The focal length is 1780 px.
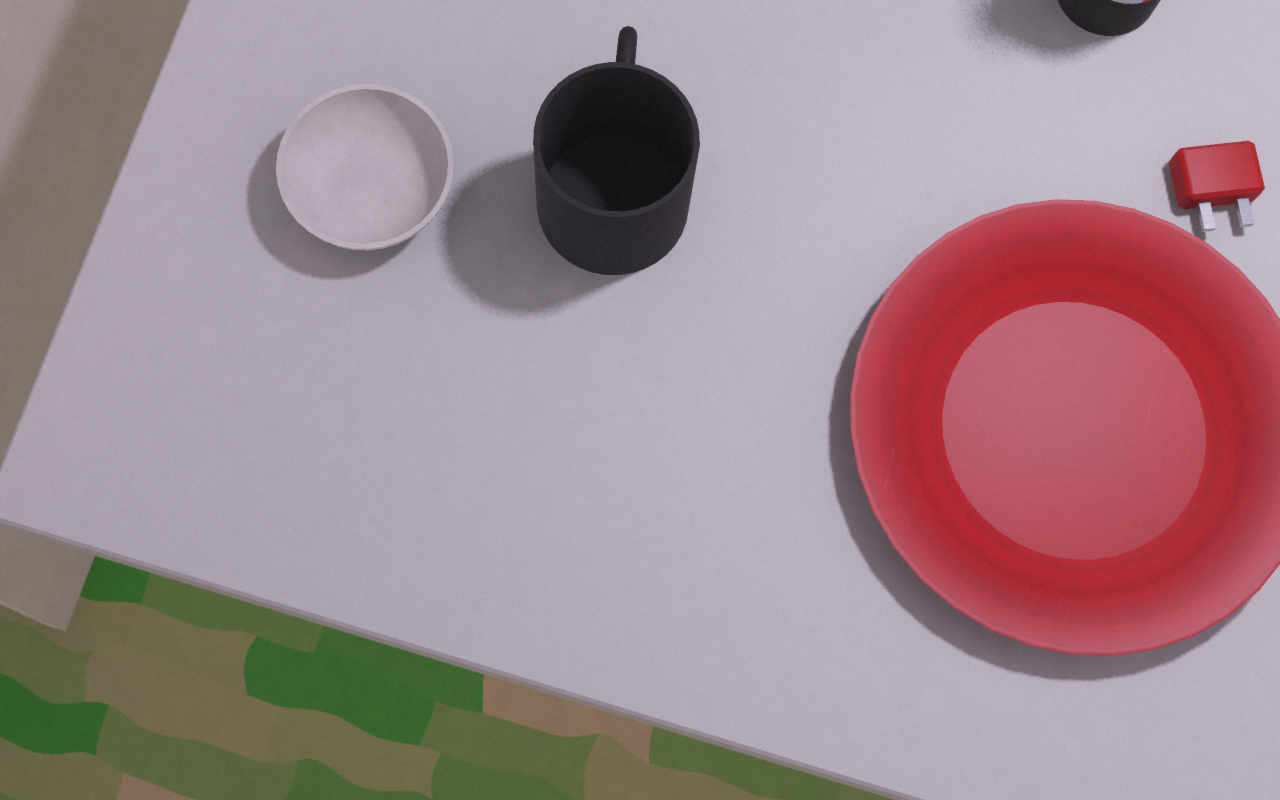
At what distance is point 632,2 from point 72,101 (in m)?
0.541

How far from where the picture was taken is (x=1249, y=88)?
102.5 cm

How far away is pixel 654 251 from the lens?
963mm

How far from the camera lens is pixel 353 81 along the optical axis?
1.006 m

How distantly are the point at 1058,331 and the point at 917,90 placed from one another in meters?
0.161

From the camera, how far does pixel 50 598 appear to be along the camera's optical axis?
163.9 cm

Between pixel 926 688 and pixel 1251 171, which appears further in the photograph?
pixel 1251 171

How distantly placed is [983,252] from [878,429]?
0.387 ft

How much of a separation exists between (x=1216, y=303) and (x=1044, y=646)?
0.713 ft

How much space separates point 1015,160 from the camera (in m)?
1.008

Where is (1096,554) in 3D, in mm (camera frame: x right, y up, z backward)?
(243, -82, -948)

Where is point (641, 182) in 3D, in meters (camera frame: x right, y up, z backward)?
(0.001, 0.121, -0.993)

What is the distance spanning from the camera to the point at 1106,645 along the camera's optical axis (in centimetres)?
91.7

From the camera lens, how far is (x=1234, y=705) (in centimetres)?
93.4

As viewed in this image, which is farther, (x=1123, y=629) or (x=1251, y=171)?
(x=1251, y=171)

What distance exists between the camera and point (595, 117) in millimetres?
973
